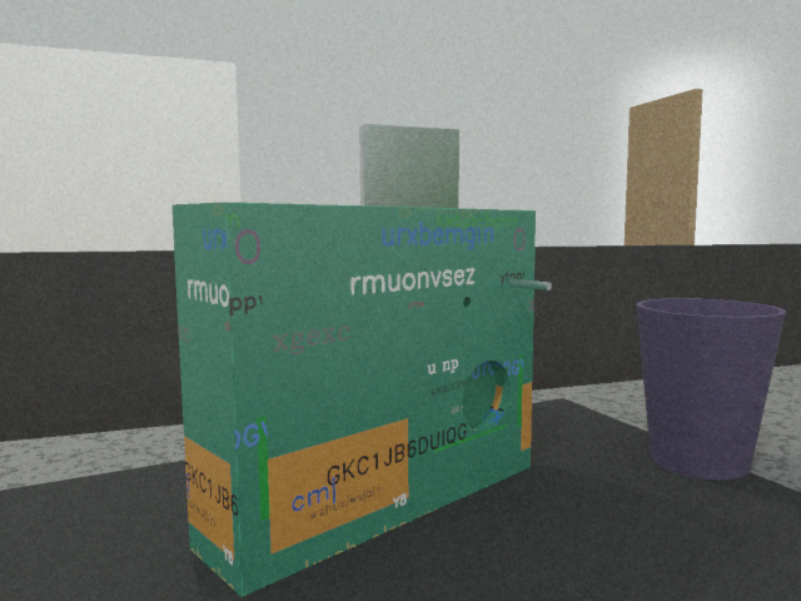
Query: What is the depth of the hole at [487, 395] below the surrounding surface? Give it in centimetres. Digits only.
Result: 1
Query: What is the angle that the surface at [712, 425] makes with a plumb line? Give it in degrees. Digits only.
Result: 7
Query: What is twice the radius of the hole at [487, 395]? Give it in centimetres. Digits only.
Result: 4
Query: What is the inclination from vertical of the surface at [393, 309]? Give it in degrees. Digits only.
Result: 0
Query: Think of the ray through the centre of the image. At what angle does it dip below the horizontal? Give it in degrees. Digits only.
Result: 7
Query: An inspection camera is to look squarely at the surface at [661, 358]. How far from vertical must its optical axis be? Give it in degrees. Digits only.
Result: 83
